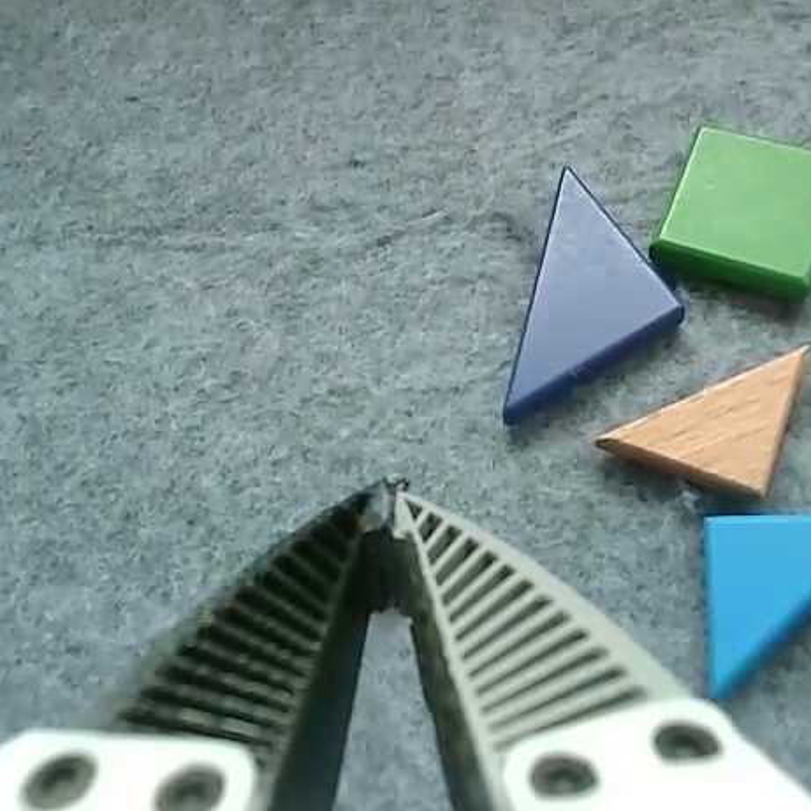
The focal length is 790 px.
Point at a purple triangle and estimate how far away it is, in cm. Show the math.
Location: (584, 301)
Edges: (532, 294), (672, 329)
Apparent size = sqrt((672 - 532)**2 + (329 - 294)**2) = 144 px
True size ~ 3.1 cm
Distance from the camera = focal length * true size / apparent size = 790 * 3.1 / 144 = 17.0 cm
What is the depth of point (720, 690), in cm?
14.5
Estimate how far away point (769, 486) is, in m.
0.162
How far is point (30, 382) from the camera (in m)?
0.210
